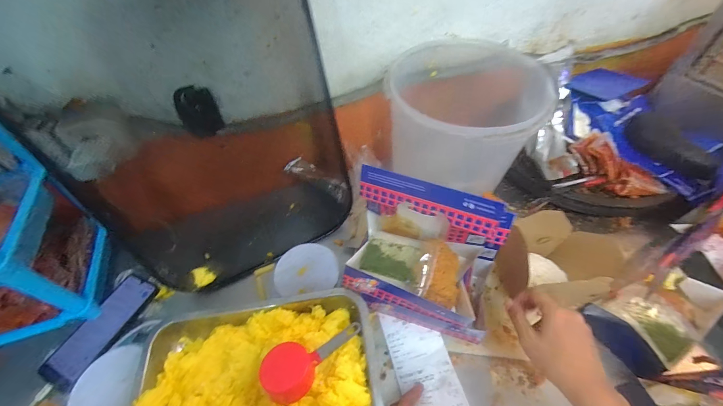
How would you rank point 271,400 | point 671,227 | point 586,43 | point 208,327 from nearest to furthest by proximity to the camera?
point 271,400 < point 208,327 < point 671,227 < point 586,43

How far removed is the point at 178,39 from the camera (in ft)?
1.532

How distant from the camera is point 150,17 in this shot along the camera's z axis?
1.436 feet

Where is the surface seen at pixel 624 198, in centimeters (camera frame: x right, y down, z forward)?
(46.9, -0.8, 55.2)

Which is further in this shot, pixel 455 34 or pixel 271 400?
pixel 455 34

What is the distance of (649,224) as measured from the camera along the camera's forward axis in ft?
1.740

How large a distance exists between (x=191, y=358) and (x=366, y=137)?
1.683 feet

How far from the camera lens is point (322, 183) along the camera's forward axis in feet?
2.052

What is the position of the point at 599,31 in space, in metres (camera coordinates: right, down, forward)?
(0.526, -0.381, 0.684)

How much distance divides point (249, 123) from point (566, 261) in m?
0.603

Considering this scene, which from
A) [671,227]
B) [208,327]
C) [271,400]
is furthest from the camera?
[671,227]

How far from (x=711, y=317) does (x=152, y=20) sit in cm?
88.8

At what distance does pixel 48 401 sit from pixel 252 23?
23.56 inches

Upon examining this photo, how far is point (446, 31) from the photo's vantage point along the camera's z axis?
0.576 m

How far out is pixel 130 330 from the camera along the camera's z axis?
1.550 feet

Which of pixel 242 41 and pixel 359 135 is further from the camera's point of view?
pixel 359 135

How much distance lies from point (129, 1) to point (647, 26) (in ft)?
3.413

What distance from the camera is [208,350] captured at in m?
0.435

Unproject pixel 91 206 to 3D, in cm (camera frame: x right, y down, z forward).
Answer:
(-43.1, 0.5, 49.3)

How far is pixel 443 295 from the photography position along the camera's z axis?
1.357ft

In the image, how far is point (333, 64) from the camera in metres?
0.536

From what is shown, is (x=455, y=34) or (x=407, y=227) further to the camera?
(x=455, y=34)

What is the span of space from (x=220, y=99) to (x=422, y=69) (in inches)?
14.52
